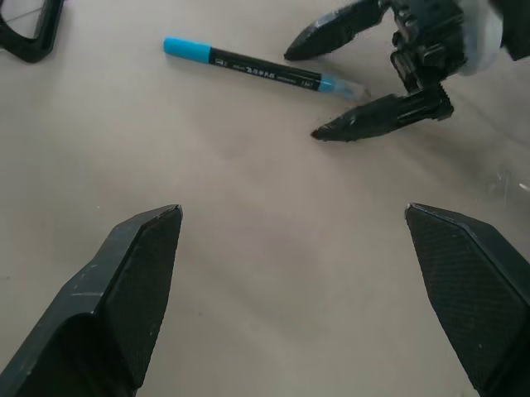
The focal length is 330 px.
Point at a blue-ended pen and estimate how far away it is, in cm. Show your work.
Position in the image: (261, 72)
Edges: (163, 44), (356, 90)
Size in the image = √((356 − 163)² + (90 − 44)²) = 198 px
True size ≈ 13.7 cm
Depth = focal length × true size ÷ size in the image = 330 × 13.7 ÷ 198 = 22.8 cm
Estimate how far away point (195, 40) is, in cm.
23.0
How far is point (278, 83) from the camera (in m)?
0.23
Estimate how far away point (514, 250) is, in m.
0.07
